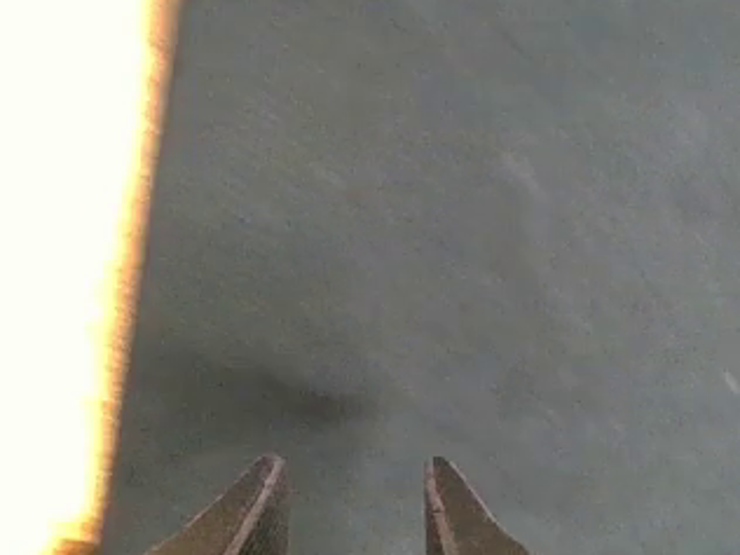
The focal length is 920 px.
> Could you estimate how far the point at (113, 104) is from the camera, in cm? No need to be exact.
15 cm.
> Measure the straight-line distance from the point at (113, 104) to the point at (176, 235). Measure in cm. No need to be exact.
2 cm.
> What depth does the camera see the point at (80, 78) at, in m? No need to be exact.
0.14 m.
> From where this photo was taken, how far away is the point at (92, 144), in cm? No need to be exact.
15 cm.
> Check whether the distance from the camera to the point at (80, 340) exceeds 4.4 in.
Yes.
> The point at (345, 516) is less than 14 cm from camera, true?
No.
